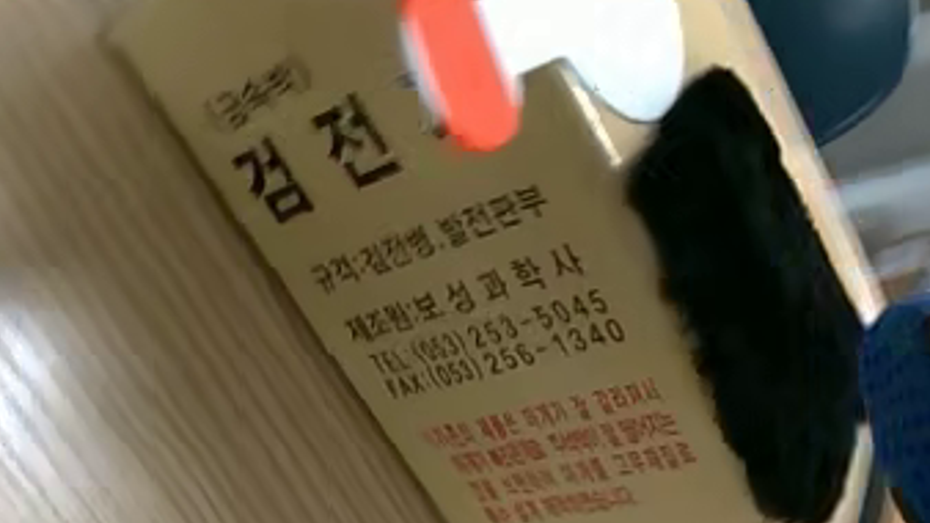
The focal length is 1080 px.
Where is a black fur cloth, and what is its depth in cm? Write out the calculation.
Location: (771, 323)
Edge pixels: (678, 101), (839, 496)
Span in pixels = √((839 − 678)² + (496 − 101)²) = 427 px
Actual span ≈ 9.9 cm
Depth = focal length × actual span / span in pixels = 1080 × 9.9 / 427 = 25.0 cm
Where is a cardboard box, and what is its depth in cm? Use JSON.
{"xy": [480, 290], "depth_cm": 25.3}
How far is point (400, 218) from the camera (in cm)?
25.0
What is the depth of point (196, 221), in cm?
25.8
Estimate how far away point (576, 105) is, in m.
0.215
